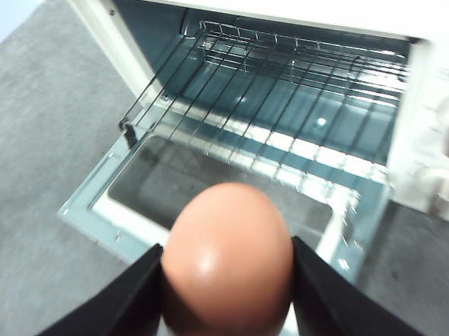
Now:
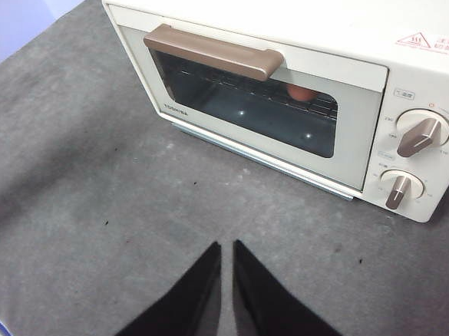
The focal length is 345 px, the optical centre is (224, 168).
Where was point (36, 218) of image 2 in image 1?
[22, 239]
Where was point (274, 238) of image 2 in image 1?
hidden
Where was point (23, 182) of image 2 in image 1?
[7, 198]
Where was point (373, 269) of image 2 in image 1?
[411, 285]
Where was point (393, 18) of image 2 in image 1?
out of view
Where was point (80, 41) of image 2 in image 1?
[60, 30]
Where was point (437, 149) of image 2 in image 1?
out of view
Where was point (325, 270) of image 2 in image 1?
hidden
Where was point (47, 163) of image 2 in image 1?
[30, 175]
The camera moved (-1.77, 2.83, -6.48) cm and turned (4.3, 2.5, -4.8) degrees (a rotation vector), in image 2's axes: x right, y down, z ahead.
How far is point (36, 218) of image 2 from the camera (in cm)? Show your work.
Same point in image 1: (22, 239)
Lens distortion: small
Without the rotation = (22, 239) rotated by (-4.3, -2.5, 4.8) degrees = (-9, 250)
Disparity in x = -9 - 36 = -45 px
Pixels from centre = -9 - 224 = -233 px
Depth = (focal length * move right - pixels from centre * move ahead) / disparity = (345 * (-1.77) - (-233) * (-6.48)) / (-45) = (-610.65 - 1509.84) / (-45) = -2120.49 / (-45) = 47.1 cm
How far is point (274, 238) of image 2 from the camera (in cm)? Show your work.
Same point in image 1: hidden, so can't triangulate
Estimated depth ≈ 38.8 cm
